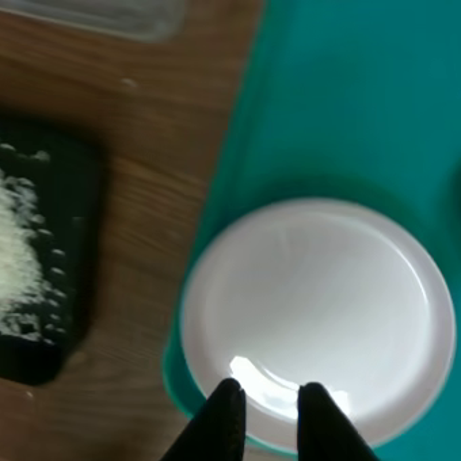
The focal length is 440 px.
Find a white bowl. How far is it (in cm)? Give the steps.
Pixel: (317, 304)
Edges: (183, 336), (451, 310)
Size in pixels = √((451 - 183)² + (336 - 310)²) = 269 px
Physical size ≈ 19.0 cm
Distance from the camera = focal length · physical size / size in pixels = 440 · 19.0 / 269 = 31.1 cm
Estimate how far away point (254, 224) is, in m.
0.307
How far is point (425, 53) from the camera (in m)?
0.276
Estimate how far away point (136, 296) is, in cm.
33.3
